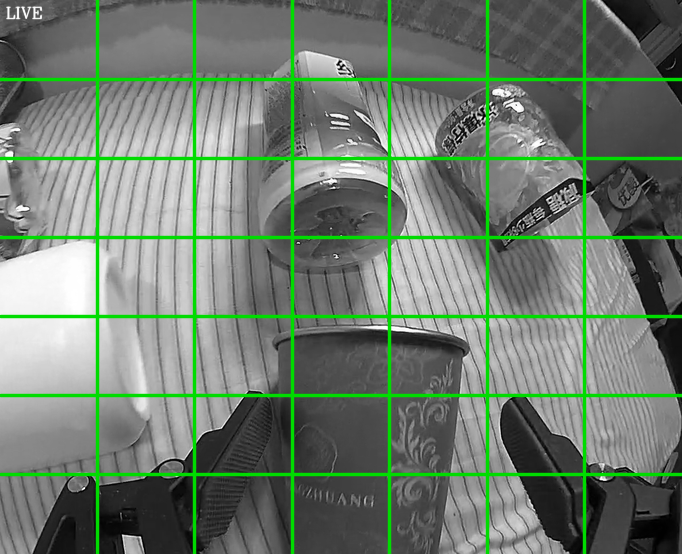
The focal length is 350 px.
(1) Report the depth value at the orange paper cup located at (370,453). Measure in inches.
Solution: 3.5 inches
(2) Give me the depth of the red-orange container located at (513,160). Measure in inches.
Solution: 7.4 inches
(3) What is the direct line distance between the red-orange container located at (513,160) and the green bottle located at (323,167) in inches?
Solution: 5.0 inches
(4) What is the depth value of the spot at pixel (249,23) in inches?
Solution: 8.2 inches
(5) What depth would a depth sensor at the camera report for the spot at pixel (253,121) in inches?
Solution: 8.5 inches
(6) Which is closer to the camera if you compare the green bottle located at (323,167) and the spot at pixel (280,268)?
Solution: the green bottle located at (323,167)
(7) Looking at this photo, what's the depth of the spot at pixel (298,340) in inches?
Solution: 4.2 inches
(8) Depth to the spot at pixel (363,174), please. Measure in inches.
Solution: 5.1 inches
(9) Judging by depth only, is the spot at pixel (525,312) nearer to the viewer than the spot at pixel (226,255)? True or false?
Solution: false
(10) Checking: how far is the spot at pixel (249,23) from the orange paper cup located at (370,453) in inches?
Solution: 10.9 inches
